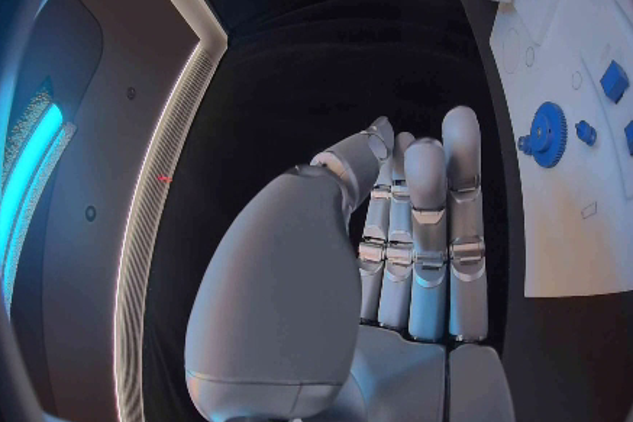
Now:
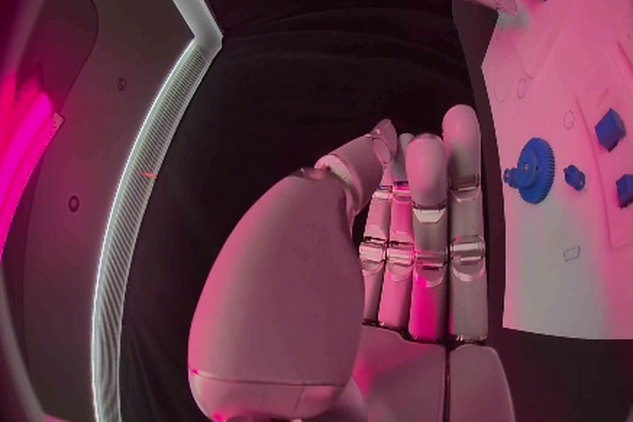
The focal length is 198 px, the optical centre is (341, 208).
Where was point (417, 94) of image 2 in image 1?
[427, 75]
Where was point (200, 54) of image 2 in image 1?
[207, 56]
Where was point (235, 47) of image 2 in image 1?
[241, 45]
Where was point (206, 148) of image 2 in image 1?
[219, 147]
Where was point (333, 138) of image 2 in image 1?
[343, 127]
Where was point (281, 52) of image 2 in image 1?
[288, 46]
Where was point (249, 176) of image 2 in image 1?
[264, 169]
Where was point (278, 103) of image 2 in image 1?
[289, 96]
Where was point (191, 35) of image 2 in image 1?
[197, 39]
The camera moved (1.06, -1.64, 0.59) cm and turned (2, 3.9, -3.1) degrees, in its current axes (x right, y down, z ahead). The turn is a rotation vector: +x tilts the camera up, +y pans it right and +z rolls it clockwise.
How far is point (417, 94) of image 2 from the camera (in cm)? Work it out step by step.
Match in image 1: (427, 75)
Lens distortion: too large to triangulate
Estimated depth ≈ 63.3 cm
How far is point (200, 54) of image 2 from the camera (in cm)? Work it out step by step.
Match in image 1: (207, 56)
Lens distortion: too large to triangulate
Estimated depth ≈ 113.0 cm
